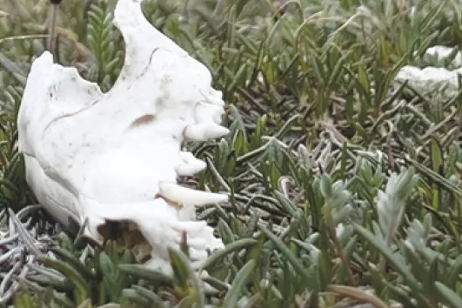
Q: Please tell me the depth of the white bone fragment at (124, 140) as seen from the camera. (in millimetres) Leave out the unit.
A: 340
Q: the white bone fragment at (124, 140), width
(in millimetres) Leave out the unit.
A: 53
